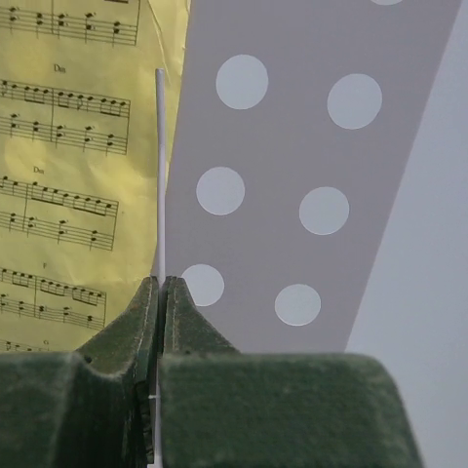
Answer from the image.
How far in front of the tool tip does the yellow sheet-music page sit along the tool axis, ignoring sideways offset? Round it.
0.06 meters.
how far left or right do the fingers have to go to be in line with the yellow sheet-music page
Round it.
Left by 0.07 meters.
